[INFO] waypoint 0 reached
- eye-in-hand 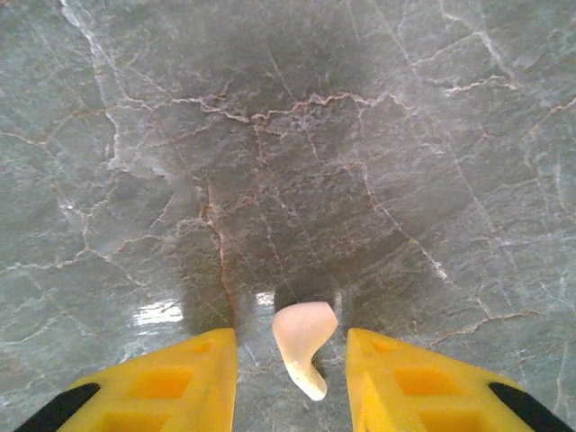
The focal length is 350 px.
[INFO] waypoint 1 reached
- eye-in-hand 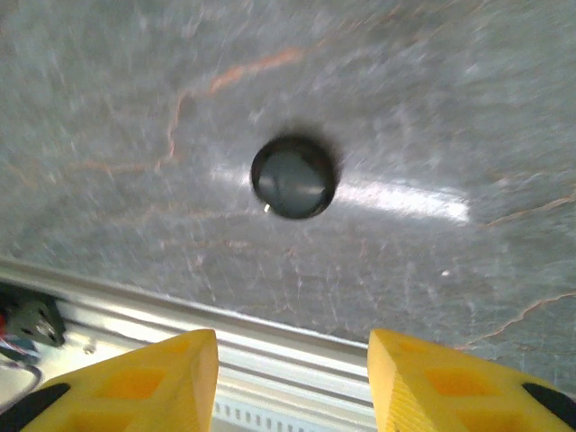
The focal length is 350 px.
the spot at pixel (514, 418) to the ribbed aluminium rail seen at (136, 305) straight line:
32 centimetres
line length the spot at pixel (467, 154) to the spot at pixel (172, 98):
17 centimetres
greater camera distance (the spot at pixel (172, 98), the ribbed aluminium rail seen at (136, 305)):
the ribbed aluminium rail seen at (136, 305)
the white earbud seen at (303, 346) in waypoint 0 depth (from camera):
9 centimetres
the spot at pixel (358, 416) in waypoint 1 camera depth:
30 centimetres
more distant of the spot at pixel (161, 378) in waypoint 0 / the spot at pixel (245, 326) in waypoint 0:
the spot at pixel (245, 326) in waypoint 0
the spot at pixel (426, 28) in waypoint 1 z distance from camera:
16 centimetres
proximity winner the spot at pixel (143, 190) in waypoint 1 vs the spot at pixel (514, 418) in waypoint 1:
the spot at pixel (514, 418) in waypoint 1
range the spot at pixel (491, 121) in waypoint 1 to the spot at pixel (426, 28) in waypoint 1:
5 centimetres
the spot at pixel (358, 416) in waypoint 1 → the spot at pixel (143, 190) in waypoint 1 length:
26 centimetres
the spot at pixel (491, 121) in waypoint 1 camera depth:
17 centimetres
